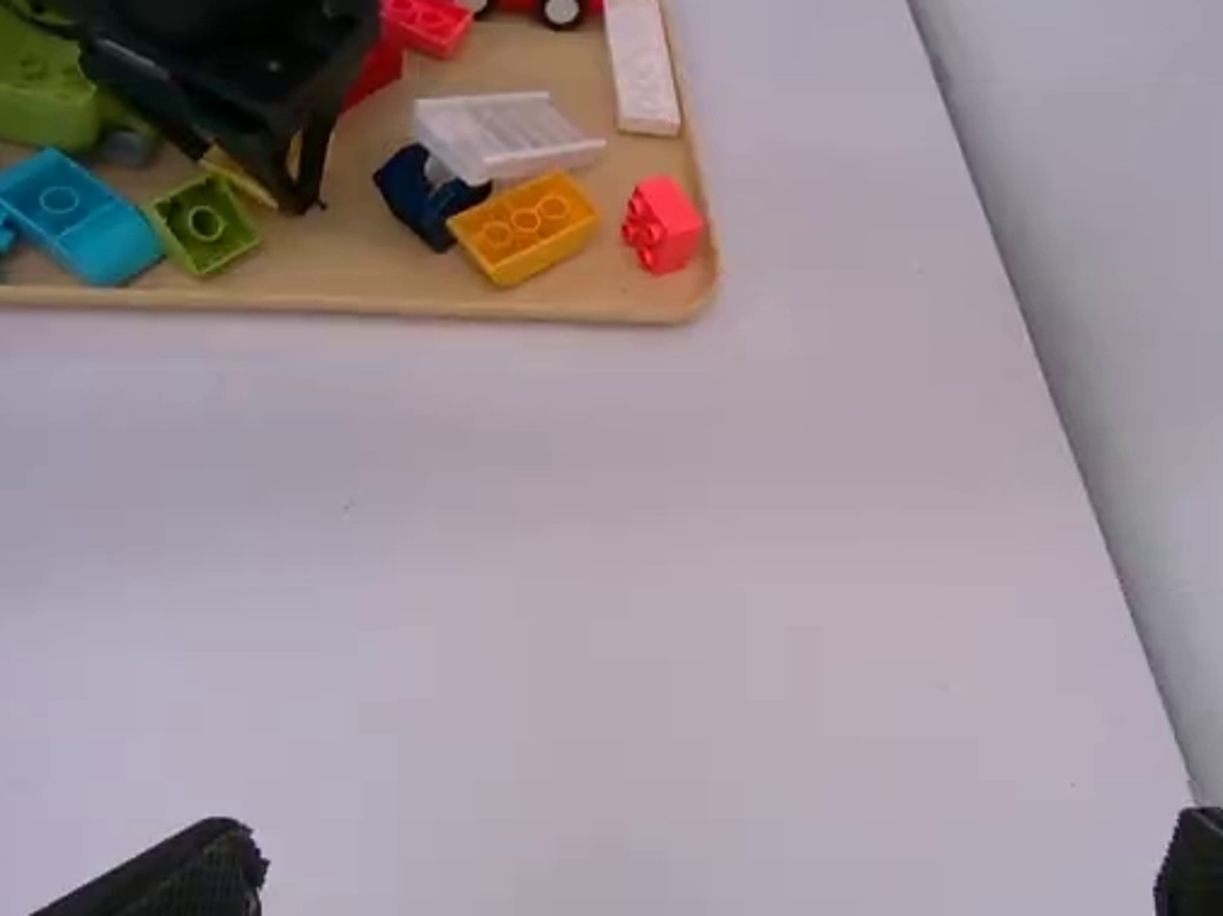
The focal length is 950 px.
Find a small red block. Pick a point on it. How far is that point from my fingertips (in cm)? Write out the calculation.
Where the fingertips would meet: at (716, 868), depth ≈ 9.5 cm
Small red block: at (662, 224), depth ≈ 43.8 cm
Forward = object depth - fingertip depth = 43.8 - 9.5 = 34.3 cm
Right of the fingertips ≈ -2.3 cm
Down from the fingertips ≈ -17.1 cm
Straight-line distance = sqrt(forward^2 + right^2 + down^2) = sqrt(34.3^2 + (-2.3)^2 + (-17.1)^2) = 38.4 cm
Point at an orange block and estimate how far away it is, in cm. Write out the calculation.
Pixel: (526, 229)
Edges: (507, 190), (549, 269)
Size in the image = sqrt((549 - 507)^2 + (269 - 190)^2) = 89 px
Real size ≈ 4.0 cm
Depth = focal length * real size / size in the image = 950 * 4.0 / 89 = 42.7 cm
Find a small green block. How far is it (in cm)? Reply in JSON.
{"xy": [202, 224], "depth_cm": 38.8}
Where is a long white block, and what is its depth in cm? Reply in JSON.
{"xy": [642, 61], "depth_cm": 50.7}
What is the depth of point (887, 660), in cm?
40.9
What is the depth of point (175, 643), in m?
0.333
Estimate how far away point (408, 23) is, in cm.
47.5
